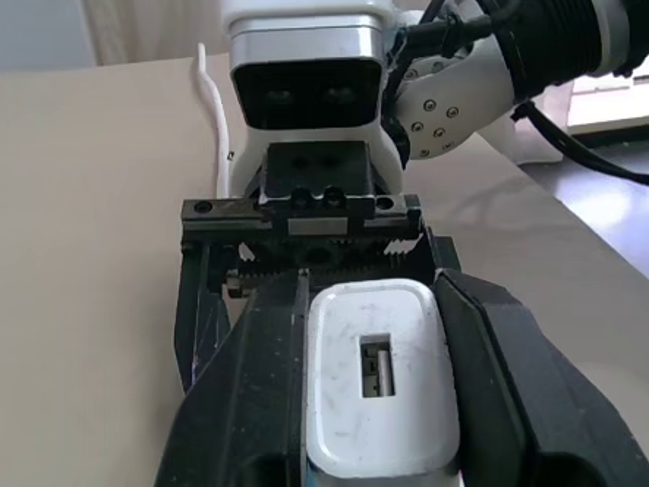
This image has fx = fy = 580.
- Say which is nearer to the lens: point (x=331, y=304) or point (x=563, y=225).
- Point (x=331, y=304).
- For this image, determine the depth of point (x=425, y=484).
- Approximately 76 mm.
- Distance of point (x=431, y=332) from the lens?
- Approximately 89 mm.
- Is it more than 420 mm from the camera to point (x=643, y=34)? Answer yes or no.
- No.
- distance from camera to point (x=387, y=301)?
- Approximately 96 mm.
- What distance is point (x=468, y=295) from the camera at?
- Approximately 85 mm.
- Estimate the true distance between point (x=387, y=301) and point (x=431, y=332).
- Approximately 10 mm.
